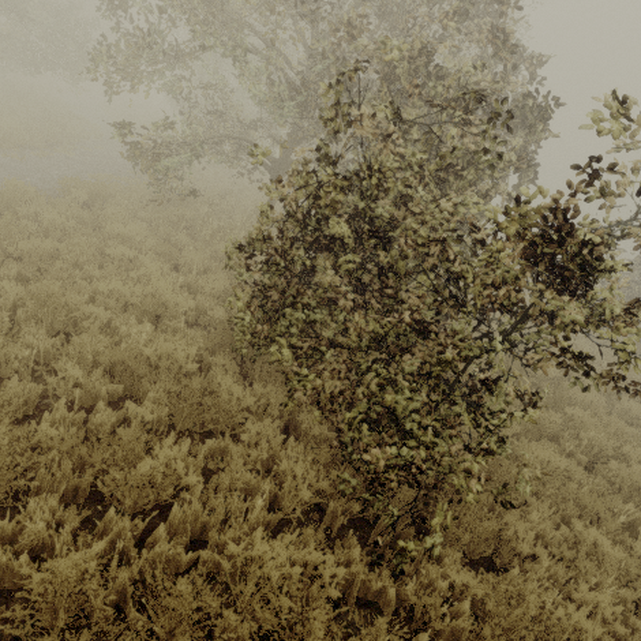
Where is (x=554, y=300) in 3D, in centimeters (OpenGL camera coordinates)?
(152, 14, -280)

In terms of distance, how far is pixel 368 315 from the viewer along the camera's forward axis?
13.2ft

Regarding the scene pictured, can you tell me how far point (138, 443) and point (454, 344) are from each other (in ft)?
10.4

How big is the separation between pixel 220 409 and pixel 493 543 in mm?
3383

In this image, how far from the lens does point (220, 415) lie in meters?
5.38

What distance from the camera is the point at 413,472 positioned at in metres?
3.54

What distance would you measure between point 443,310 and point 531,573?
10.0 feet

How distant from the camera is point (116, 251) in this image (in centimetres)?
800

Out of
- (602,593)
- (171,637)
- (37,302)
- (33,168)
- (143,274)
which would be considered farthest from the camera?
(33,168)

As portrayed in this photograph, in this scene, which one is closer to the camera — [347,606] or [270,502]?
[347,606]

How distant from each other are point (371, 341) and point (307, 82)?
7095mm

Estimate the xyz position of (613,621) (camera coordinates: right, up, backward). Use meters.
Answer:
(3.10, -3.15, -4.90)

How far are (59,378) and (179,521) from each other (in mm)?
2238

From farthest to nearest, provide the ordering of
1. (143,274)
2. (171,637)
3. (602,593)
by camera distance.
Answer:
(143,274) → (602,593) → (171,637)

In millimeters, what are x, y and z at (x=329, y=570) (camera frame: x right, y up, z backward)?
(79, -2038, -3831)

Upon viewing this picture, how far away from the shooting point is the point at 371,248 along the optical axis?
14.8ft

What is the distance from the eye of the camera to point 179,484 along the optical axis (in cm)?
467

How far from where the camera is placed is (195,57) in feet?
37.1

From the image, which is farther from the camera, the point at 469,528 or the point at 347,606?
the point at 469,528

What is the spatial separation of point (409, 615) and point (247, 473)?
199 centimetres

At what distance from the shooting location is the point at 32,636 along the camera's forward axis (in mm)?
3258

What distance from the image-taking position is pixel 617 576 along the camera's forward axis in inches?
199

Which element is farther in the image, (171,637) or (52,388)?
(52,388)
